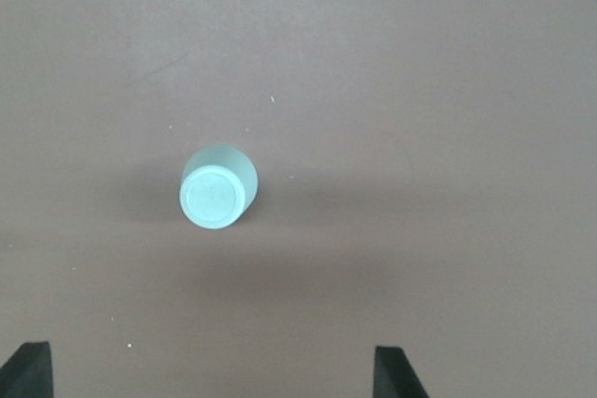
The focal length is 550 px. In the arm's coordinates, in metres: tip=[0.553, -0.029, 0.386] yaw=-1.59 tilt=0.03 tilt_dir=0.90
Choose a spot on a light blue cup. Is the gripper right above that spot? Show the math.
Light blue cup: pixel (218, 192)
Spot straight below the gripper: (247, 191)
Error right in the picture: about -0.025 m
Error up in the picture: about 0.002 m
Picture right, in the arm's axes = (cos(yaw), sin(yaw)) = (cos(-1.59), sin(-1.59)) = (-0.019, -1.000)
Picture up, in the arm's axes = (-sin(yaw), cos(yaw)) = (1.000, -0.019)
Move = error right * picture right + error up * picture up = -0.025 * (-0.019, -1.000) + 0.002 * (1.000, -0.019) = (0.002, 0.025) m
Target = tip + move = (0.553, -0.029) + (0.002, 0.025) = (0.555, -0.004) m
Distance to move = sqrt(0.002^2 + 0.025^2) = 0.025 m
Lined up (within 0.02 m)? 0.025 >= 0.02, so no
